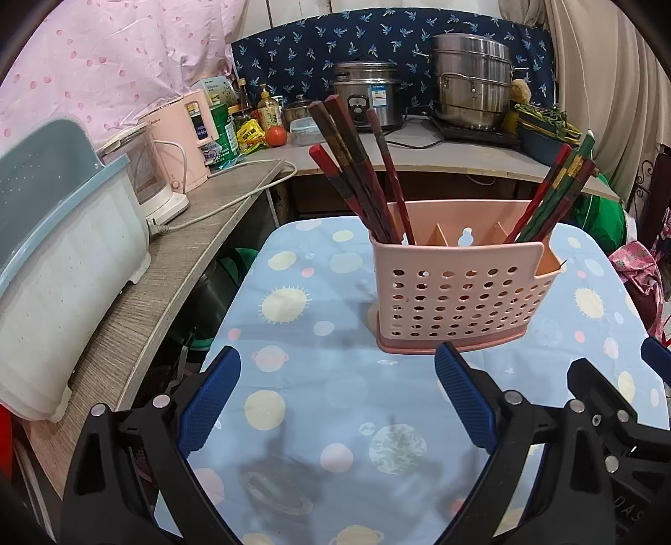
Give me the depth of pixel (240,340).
30.1 cm
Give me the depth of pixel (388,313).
22.4 cm
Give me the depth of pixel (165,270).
32.4 cm
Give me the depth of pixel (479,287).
18.2 cm
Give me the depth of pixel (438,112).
68.8 cm
